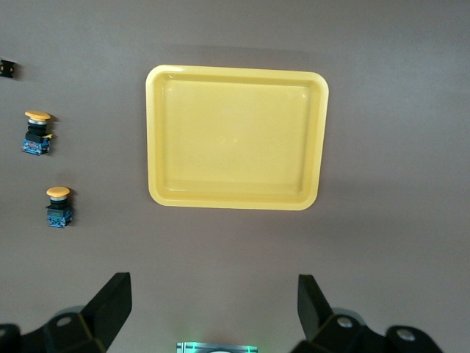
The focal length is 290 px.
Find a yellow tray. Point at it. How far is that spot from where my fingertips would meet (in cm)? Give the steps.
Where the fingertips would meet: at (218, 281), depth ≈ 16.4 cm
Yellow tray: at (236, 134), depth ≈ 56.1 cm
Ahead = object depth - fingertip depth = 56.1 - 16.4 = 39.7 cm
Right of the fingertips ≈ 0.9 cm
Down from the fingertips ≈ -14.5 cm
Total distance = √(ahead² + right² + down²) = √(39.7² + 0.9² + (-14.5)²) = 42.3 cm
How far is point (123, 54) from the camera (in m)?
0.52
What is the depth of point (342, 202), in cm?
59.8
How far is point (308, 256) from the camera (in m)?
0.63
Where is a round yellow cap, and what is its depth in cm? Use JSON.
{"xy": [37, 115], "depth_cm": 51.7}
